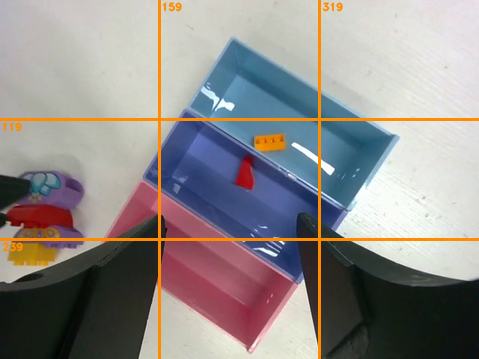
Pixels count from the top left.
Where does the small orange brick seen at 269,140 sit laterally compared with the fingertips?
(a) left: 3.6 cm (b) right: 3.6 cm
(b)
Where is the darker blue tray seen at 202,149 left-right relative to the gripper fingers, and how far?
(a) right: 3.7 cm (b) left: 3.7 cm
(b)
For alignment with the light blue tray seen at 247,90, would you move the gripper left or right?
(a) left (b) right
(b)
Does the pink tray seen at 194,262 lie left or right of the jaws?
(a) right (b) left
(b)
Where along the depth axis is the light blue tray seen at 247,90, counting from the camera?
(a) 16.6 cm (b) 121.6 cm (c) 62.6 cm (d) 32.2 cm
(d)
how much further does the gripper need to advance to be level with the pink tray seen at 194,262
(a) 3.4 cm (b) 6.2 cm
(b)
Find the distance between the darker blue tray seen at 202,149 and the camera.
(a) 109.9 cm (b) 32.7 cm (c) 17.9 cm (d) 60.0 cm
(b)
